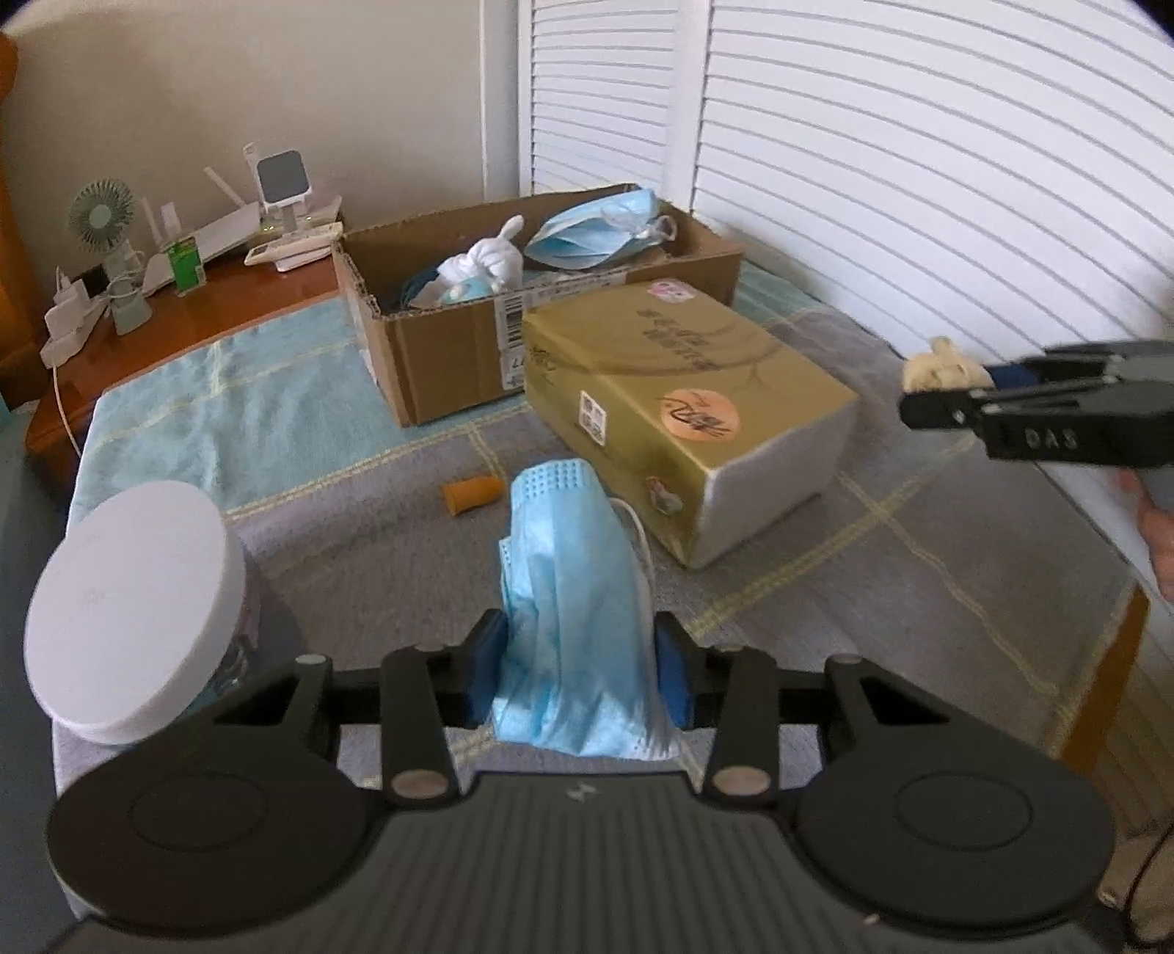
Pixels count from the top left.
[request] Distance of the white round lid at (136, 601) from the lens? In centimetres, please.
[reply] The depth is 12.6 cm.
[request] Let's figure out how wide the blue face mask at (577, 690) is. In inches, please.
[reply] Something like 1.4 in.
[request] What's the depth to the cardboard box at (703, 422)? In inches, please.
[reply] About 7.7 in.
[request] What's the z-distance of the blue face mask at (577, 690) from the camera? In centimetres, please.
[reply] I'd say 12.2 cm.
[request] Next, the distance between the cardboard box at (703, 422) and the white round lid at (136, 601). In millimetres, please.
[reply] Estimated: 203 mm.
